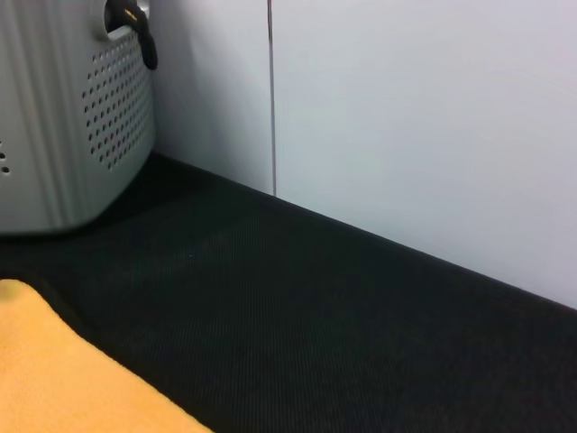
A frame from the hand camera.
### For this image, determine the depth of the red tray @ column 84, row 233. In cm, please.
I can't find the red tray in this picture.

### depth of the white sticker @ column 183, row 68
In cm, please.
This photo doesn't show any white sticker.

